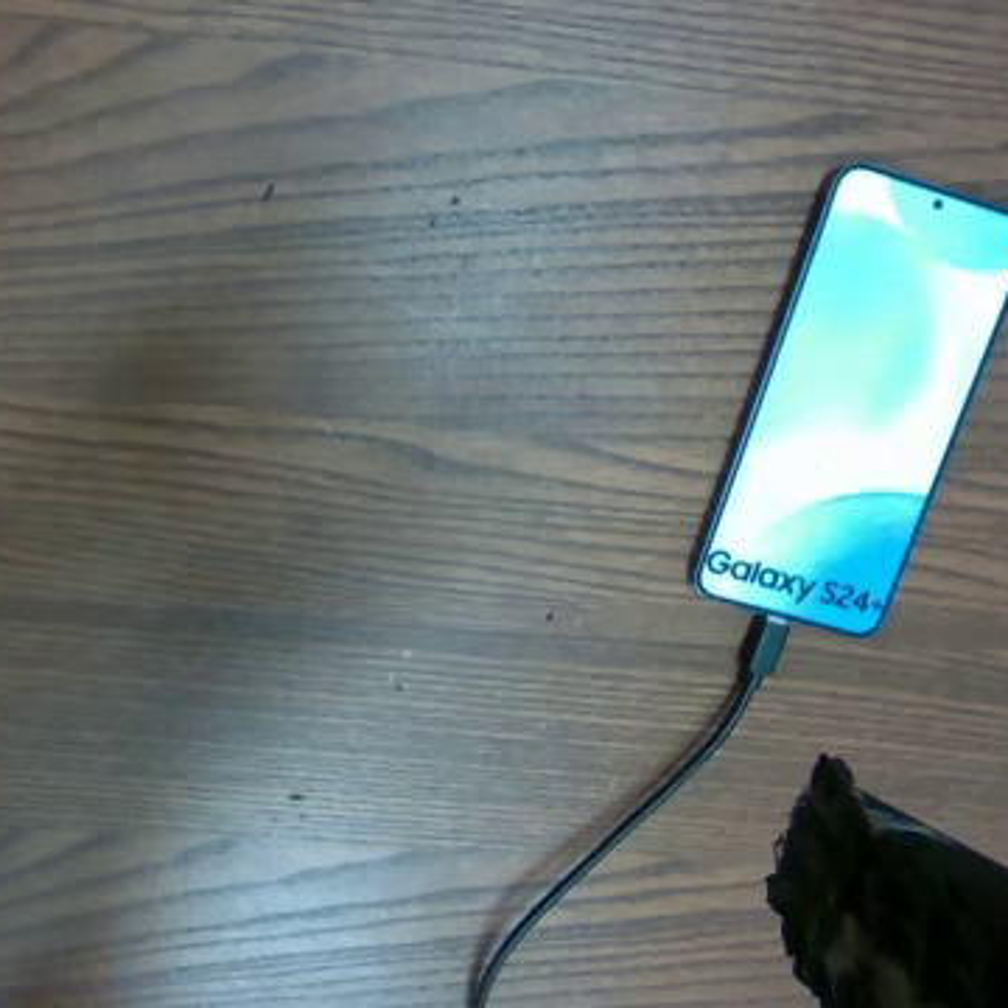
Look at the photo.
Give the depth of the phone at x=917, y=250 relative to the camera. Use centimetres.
approx. 31.1 cm

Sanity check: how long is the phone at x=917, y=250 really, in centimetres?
approx. 15.6 cm

